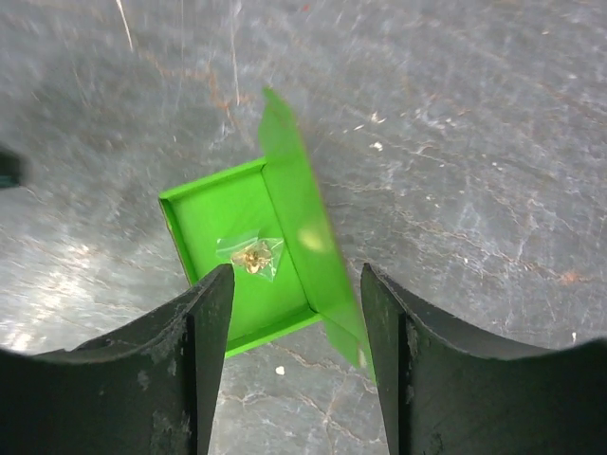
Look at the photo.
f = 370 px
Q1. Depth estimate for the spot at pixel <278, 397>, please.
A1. 0.292 m

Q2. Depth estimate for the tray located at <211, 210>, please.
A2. 0.285 m

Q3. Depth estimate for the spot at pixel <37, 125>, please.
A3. 0.263 m

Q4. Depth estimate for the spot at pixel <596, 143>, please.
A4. 0.371 m

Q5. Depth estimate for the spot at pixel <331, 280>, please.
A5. 0.204 m

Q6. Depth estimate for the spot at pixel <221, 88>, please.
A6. 0.292 m

